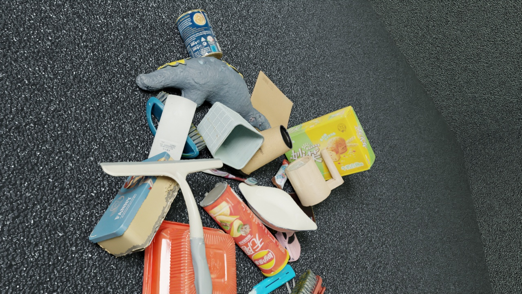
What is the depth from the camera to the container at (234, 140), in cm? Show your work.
Opposite edges: (203, 117), (252, 156)
Actual size parallel to the image plane ≈ 13.2 cm
Size in pixels = √((252 − 203)² + (156 − 117)²) = 63 px
Focal length ≈ 370 px
Depth = focal length × actual size ÷ size in pixels = 370 × 13.2 ÷ 63 = 77.5 cm
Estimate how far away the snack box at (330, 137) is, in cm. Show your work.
Opposite edges: (287, 159), (364, 131)
Actual size parallel to the image plane ≈ 21.6 cm
Size in pixels = √((364 − 287)² + (159 − 131)²) = 82 px
Depth = focal length × actual size ÷ size in pixels = 370 × 21.6 ÷ 82 = 97.5 cm
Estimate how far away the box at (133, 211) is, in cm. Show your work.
Opposite edges: (167, 177), (115, 256)
Actual size parallel to the image plane ≈ 15.0 cm
Size in pixels = √((167 − 115)² + (256 − 177)²) = 95 px
Depth = focal length × actual size ÷ size in pixels = 370 × 15.0 ÷ 95 = 58.4 cm
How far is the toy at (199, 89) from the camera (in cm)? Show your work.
Opposite edges: (135, 79), (270, 127)
Actual size parallel to the image plane ≈ 32.1 cm
Size in pixels = √((270 − 135)² + (127 − 79)²) = 143 px
Depth = focal length × actual size ÷ size in pixels = 370 × 32.1 ÷ 143 = 83.1 cm
